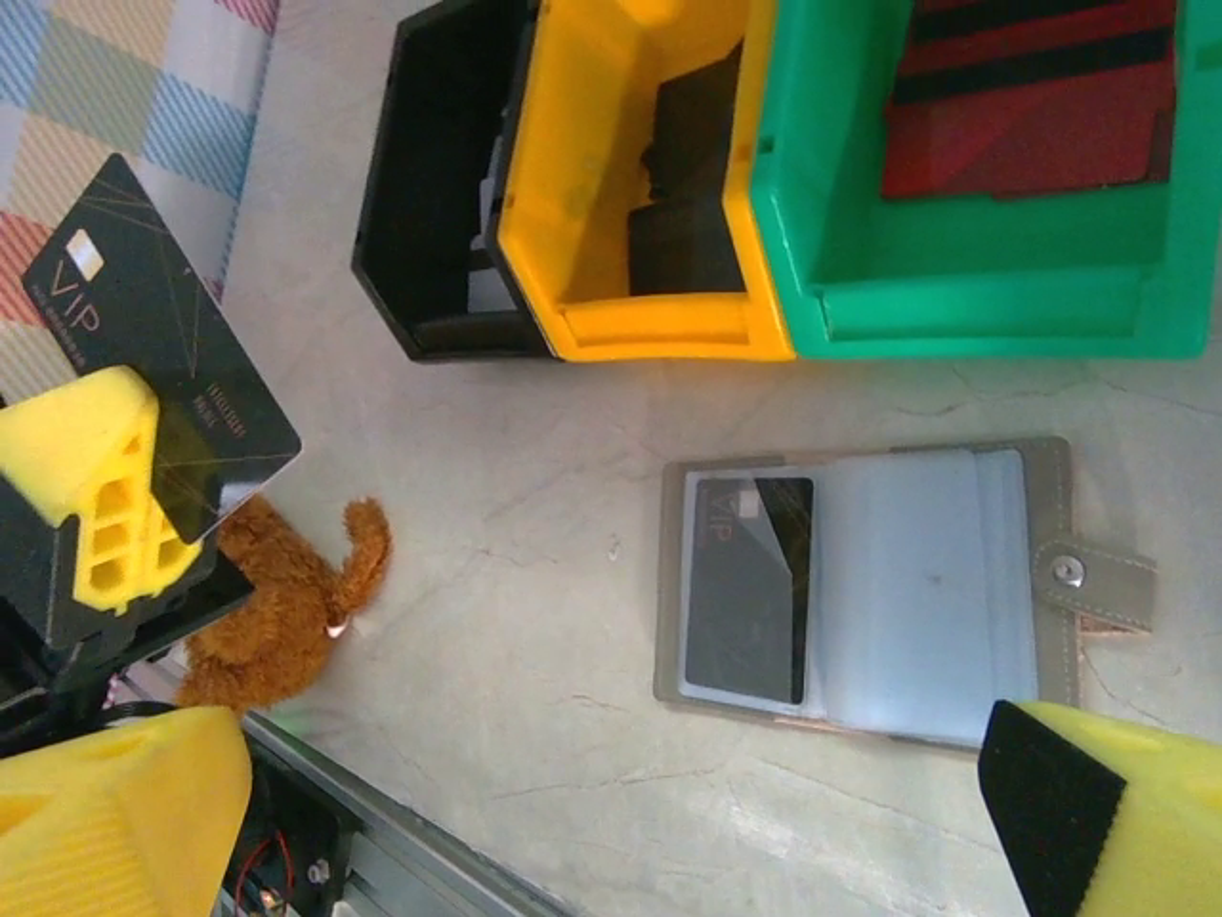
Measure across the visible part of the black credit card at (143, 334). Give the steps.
Actual span ≈ 8.1 cm
Edge pixels: (67, 214), (239, 484)
Span in pixels = √((239 - 67)² + (484 - 214)²) = 320 px
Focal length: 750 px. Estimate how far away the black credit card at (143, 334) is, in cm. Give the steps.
Distance from the camera = focal length · actual span / span in pixels = 750 · 8.1 / 320 = 19.0 cm
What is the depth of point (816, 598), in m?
0.278
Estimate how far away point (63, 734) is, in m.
0.232
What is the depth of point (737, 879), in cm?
29.1
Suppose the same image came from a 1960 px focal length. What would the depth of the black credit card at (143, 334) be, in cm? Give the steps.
Distance from the camera = focal length · actual span / span in pixels = 1960 · 8.1 / 320 = 49.6 cm
